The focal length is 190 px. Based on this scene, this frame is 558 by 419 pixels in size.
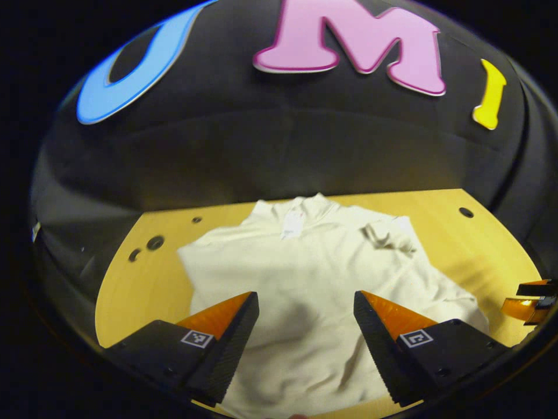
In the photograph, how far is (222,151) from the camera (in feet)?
1.055

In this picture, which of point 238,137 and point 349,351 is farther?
point 238,137

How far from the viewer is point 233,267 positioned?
284 mm

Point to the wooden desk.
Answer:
(133,291)

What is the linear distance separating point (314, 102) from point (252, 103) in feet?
0.321

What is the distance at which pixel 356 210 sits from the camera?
14.88 inches

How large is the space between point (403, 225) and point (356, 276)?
17.0 centimetres

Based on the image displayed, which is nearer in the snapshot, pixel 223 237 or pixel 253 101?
pixel 253 101

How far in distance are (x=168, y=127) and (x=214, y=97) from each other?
106 millimetres

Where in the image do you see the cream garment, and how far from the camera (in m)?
(313, 279), 0.260 m

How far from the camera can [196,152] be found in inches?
12.49

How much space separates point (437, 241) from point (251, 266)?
0.374 meters

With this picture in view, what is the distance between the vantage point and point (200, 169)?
0.354 m

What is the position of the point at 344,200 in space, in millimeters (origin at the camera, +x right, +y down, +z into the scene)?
(157, -25, 429)

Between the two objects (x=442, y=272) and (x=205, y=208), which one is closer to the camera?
(x=442, y=272)

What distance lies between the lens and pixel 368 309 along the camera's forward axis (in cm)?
9.8

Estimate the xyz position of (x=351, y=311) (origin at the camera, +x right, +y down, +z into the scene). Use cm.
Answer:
(9.3, 15.8, 20.2)

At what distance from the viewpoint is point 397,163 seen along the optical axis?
346 mm

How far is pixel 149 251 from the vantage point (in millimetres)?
344
